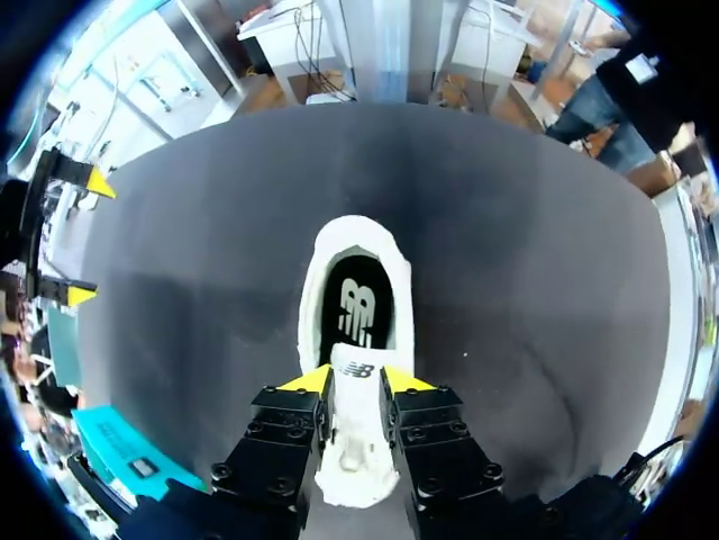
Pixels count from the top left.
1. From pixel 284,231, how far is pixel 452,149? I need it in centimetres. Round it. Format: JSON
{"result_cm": 24}
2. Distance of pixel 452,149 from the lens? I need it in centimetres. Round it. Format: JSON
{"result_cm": 26}
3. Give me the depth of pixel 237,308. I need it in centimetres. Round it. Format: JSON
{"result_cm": 26}
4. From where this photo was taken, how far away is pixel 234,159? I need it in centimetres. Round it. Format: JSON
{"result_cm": 30}
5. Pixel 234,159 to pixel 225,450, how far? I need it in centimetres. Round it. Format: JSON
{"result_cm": 44}
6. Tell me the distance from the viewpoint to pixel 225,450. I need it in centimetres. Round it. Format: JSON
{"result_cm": 23}
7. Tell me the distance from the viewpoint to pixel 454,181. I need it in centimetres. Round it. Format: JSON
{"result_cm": 26}
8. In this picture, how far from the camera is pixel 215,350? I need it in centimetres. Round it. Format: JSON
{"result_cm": 26}
